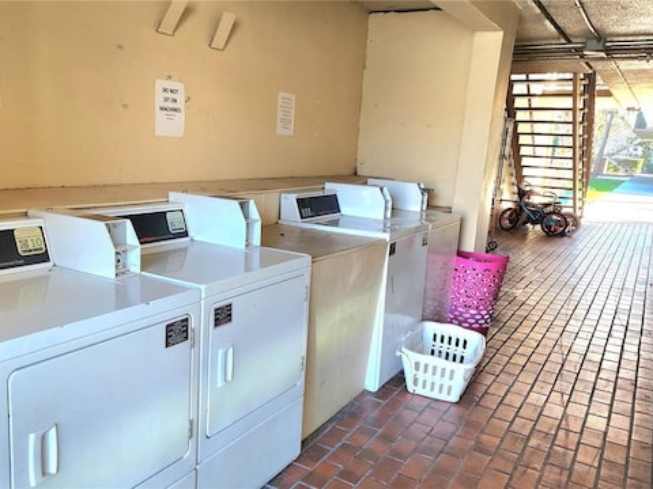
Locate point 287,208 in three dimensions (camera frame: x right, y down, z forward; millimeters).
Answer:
(-217, -200, 3117)

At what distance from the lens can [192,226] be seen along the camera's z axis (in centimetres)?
233

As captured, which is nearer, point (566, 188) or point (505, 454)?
point (505, 454)

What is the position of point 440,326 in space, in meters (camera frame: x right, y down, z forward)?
(0.71, 0.51, 3.58)

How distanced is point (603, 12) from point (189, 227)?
144 inches

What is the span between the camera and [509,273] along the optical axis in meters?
6.48

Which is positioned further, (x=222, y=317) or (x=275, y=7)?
(x=275, y=7)

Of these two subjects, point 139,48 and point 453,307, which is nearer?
point 139,48

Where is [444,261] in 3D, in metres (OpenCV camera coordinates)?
(0.79, 0.11, 3.87)

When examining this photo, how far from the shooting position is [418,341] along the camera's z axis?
3539 mm

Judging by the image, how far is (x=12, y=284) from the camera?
1558mm

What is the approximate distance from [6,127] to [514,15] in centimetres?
367

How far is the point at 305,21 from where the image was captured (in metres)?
3.79

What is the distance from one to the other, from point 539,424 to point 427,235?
3.97 feet

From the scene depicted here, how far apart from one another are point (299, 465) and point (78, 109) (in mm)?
1800

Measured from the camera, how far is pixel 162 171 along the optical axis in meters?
2.86

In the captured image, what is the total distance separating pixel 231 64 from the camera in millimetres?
3201

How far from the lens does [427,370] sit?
3.11m

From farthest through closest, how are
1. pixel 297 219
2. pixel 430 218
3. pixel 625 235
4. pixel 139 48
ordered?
pixel 625 235, pixel 430 218, pixel 297 219, pixel 139 48

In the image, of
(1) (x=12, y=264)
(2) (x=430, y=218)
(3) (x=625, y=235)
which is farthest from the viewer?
(3) (x=625, y=235)

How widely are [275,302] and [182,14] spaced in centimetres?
165

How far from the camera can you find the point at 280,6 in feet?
11.5

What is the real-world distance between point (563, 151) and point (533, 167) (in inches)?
34.9
